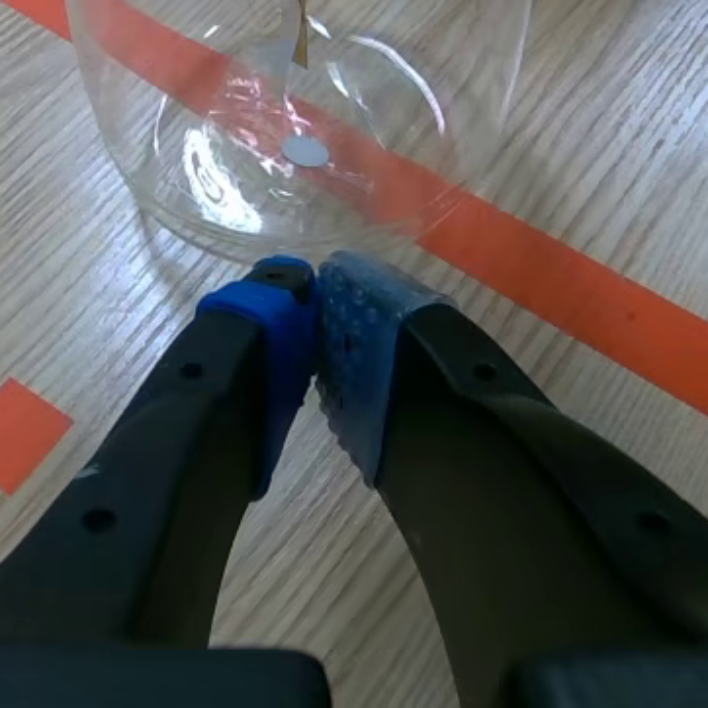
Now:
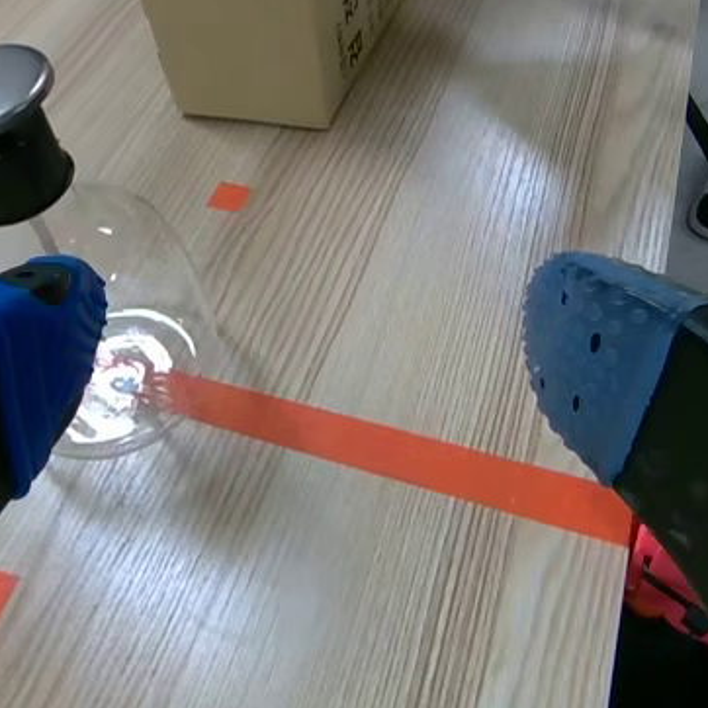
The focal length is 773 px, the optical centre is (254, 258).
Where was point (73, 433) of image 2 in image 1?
[203, 205]
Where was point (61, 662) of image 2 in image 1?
hidden
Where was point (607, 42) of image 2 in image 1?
out of view
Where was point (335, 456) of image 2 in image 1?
[669, 383]
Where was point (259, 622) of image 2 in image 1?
hidden
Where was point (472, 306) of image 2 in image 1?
out of view
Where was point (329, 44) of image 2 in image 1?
out of view
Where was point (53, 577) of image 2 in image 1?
hidden
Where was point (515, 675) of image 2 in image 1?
out of view
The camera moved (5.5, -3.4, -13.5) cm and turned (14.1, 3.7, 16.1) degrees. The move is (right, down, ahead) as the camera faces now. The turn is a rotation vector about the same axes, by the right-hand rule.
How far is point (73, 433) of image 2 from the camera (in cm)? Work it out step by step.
Match in image 1: (203, 205)
Lens distortion: small
With the camera's turn undone = (203, 205) rotated by (-14.1, -3.7, -16.1) degrees = (166, 418)
Parallax in x = 166 − 73 = 93 px
Pixels from centre = 166 − 254 = -88 px
Depth = (focal length × move right − pixels from centre × move ahead) ÷ parallax = (773 × 5.5 − (-88) × (-13.5)) ÷ 93 = (4251.5 − 1188) ÷ 93 = 3063.5 ÷ 93 = 32.9 cm
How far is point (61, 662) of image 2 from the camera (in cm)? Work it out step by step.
Match in image 1: hidden, so can't triangulate
Depth ≈ 26.2 cm
